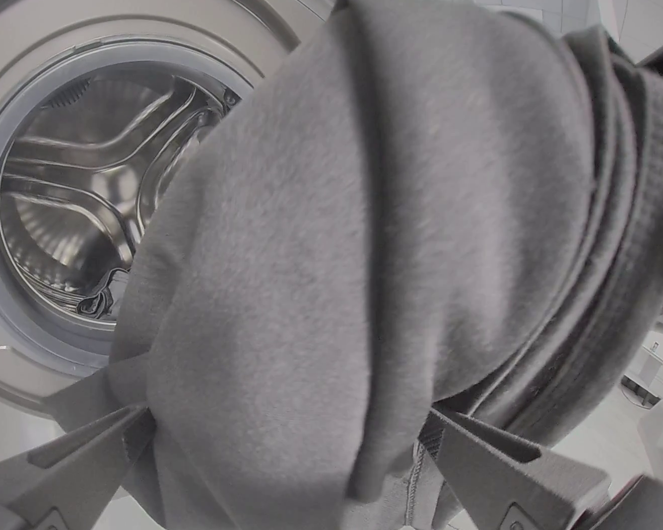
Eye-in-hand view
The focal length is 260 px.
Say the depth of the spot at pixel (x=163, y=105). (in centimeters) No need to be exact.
37

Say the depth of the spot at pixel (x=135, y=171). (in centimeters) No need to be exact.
36

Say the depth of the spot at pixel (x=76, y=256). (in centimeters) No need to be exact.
33

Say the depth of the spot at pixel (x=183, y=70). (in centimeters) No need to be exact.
16

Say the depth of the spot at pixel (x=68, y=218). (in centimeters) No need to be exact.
30

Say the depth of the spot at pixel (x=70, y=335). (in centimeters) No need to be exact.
18

